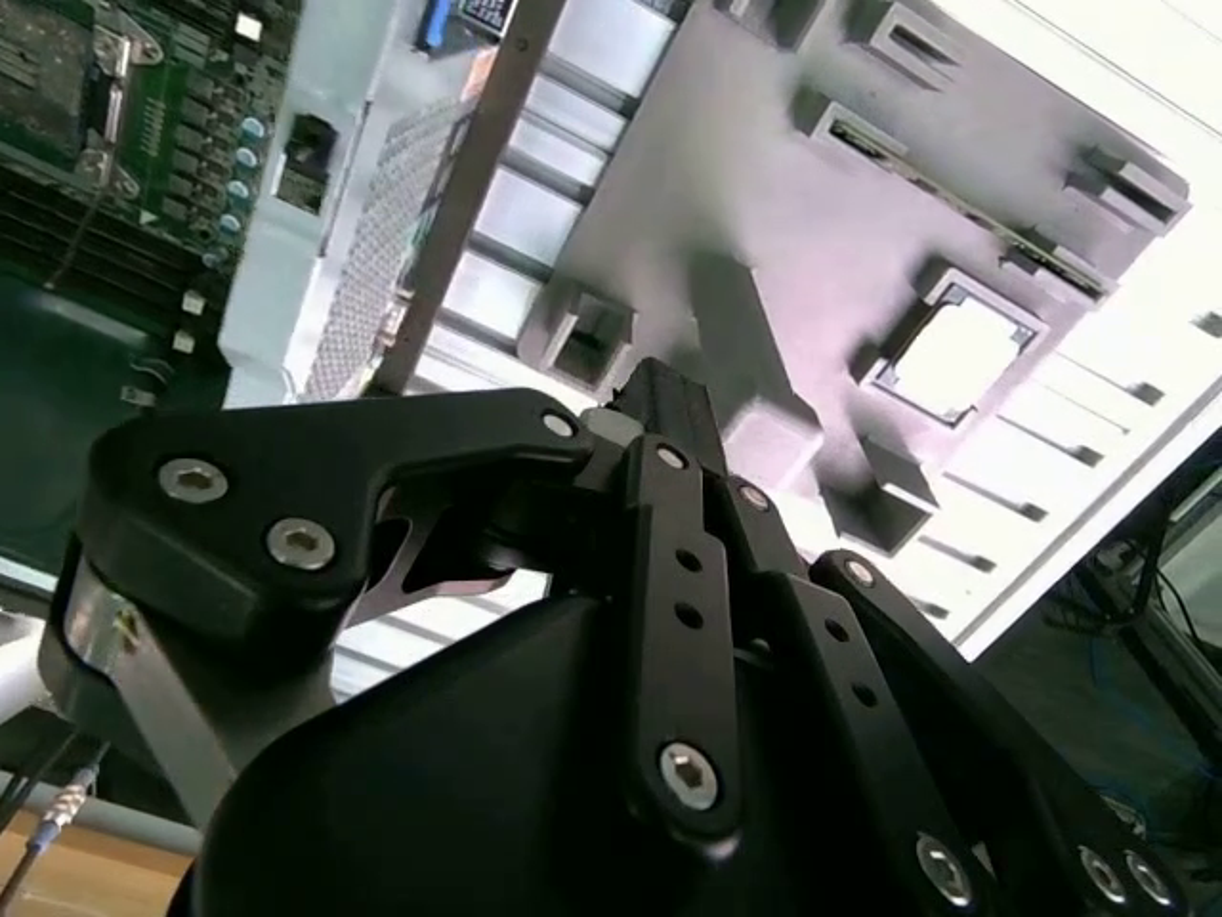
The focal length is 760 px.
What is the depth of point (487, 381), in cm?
37.3
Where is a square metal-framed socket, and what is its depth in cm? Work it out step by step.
Position in the image: (961, 348)
Opposite edges: (920, 411), (997, 295)
Size in pixels = sqrt((997 - 920)**2 + (411 - 295)**2) = 139 px
Real size ~ 6.0 cm
Depth = focal length * real size / size in pixels = 760 * 6.0 / 139 = 32.8 cm
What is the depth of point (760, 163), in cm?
31.0
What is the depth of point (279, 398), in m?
0.20
